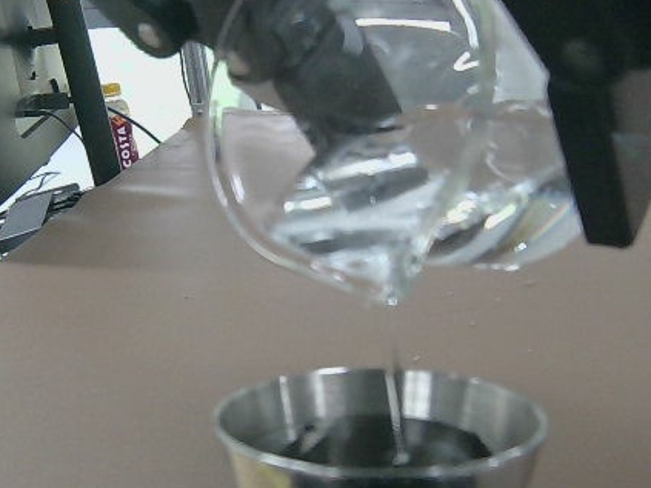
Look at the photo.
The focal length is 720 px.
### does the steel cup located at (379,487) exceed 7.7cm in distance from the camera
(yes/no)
Yes

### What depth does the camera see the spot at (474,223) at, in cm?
Maybe 12.7cm.

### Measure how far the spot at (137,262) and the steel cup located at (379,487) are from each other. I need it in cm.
Somewhere around 59.8cm.

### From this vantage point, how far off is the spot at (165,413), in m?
That's 0.473m.

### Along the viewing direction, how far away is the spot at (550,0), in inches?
It's roughly 3.5in from the lens.

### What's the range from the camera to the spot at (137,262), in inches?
Maybe 27.6in.

